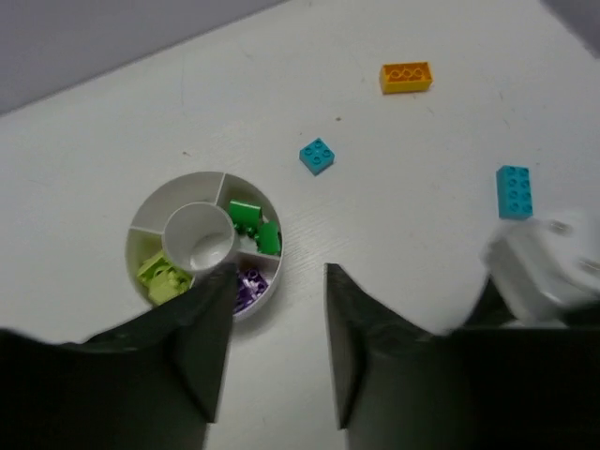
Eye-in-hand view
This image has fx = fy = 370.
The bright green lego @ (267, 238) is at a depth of fourteen inches.
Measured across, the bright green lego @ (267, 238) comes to one inch.
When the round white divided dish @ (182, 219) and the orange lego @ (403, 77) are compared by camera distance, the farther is the orange lego.
